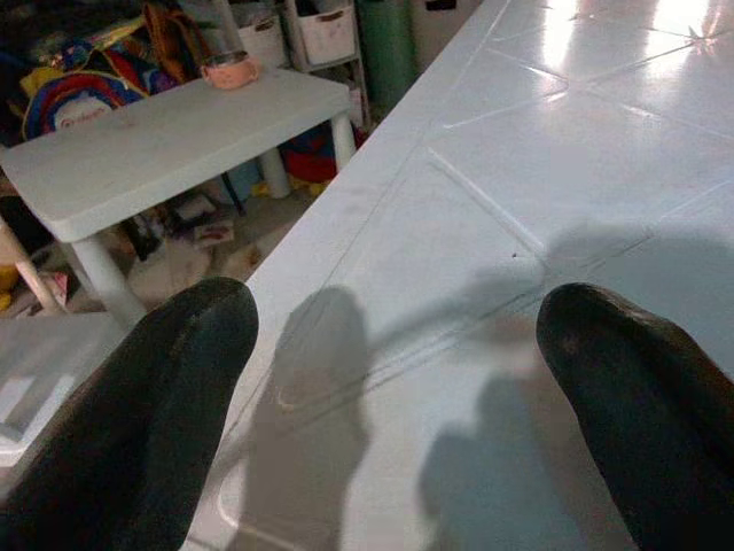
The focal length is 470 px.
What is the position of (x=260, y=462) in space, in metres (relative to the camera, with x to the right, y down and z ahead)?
(-0.026, 0.044, 0.110)

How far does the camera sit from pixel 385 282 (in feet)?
0.506

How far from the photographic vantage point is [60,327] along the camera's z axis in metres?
0.811

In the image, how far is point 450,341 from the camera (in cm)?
13.2

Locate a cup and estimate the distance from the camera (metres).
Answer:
(231, 71), 1.088 metres

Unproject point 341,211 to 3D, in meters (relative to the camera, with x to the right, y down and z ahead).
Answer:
(-0.011, -0.026, 0.191)

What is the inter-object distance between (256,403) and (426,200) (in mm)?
109

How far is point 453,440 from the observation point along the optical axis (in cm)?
10.8

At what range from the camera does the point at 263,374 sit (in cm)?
13.0

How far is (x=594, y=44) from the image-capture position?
0.334m

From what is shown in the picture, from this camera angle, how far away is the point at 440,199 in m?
0.192

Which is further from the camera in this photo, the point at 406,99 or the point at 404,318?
the point at 406,99

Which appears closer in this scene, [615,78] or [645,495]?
[645,495]

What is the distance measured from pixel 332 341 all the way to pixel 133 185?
0.804 m

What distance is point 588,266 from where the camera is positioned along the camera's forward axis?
0.149 metres

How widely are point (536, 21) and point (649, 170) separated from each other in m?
0.276

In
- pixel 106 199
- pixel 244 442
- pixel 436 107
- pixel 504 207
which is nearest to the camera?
pixel 244 442

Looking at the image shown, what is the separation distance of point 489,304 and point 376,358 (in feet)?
0.127
